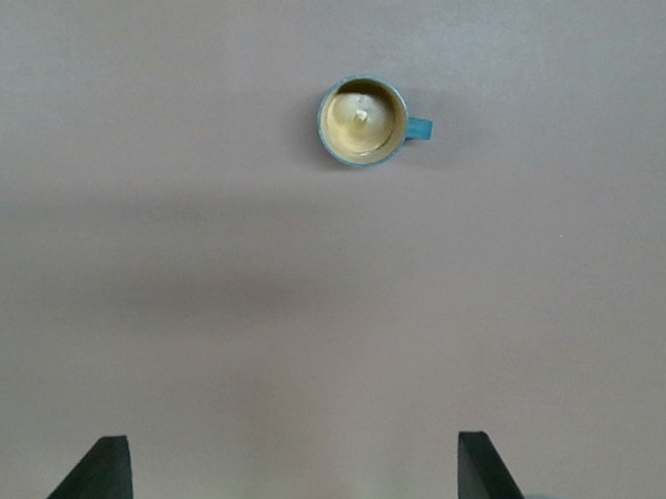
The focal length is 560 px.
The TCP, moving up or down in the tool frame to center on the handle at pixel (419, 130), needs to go 12.5 cm up.
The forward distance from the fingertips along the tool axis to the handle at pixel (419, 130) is 41.7 cm.
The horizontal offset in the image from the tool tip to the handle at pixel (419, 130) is 10.3 cm to the right.
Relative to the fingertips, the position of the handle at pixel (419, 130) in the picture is higher.
